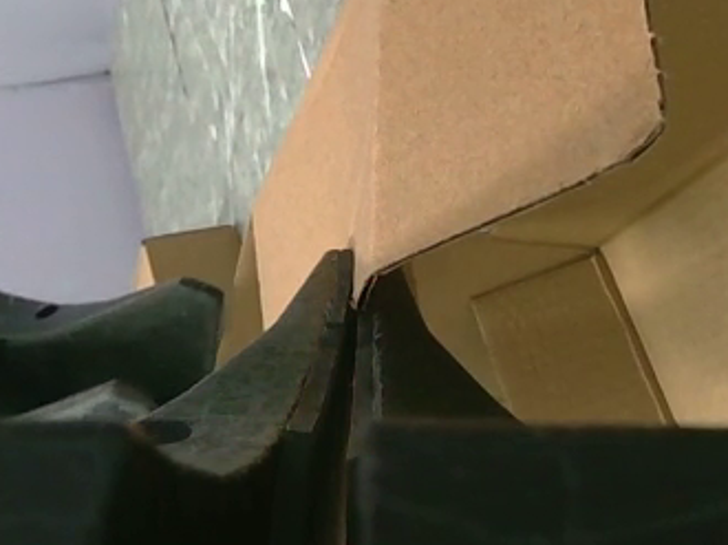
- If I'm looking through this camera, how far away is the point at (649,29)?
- approx. 8.0 centimetres
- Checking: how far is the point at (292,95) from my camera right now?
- approx. 45.0 centimetres
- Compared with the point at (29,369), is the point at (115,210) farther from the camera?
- yes
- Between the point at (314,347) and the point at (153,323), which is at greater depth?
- the point at (153,323)
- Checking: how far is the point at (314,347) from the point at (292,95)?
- approx. 36.3 centimetres
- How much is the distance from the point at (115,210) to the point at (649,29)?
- approx. 90.2 centimetres
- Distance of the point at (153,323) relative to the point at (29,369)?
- approx. 6.1 centimetres
